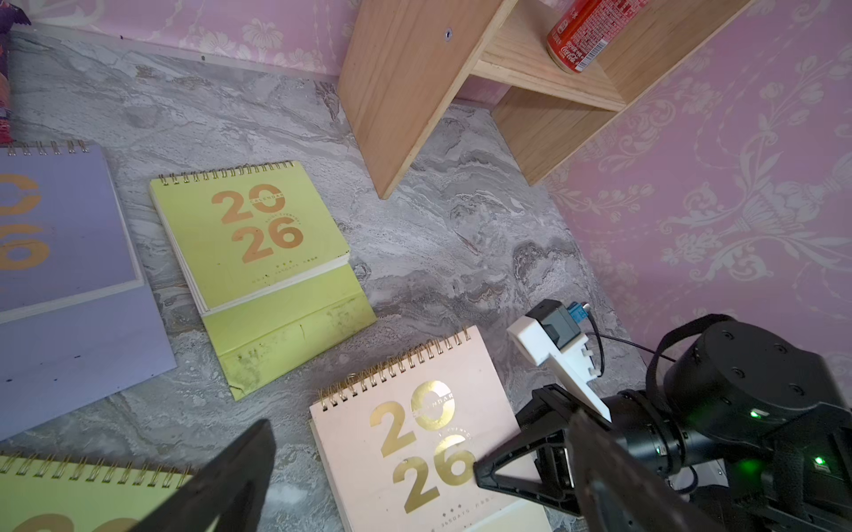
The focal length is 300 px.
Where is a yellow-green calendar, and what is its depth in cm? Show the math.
Location: (258, 242)
Edge pixels: (228, 169), (306, 360)
Apparent size = √((306 − 228)² + (360 − 169)²) = 206 px
True size ≈ 21.4 cm
Distance from the camera = focal length × true size ÷ apparent size = 300 × 21.4 ÷ 206 = 31.2 cm
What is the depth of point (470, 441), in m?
0.240
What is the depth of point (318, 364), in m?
0.307
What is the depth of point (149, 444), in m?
0.225
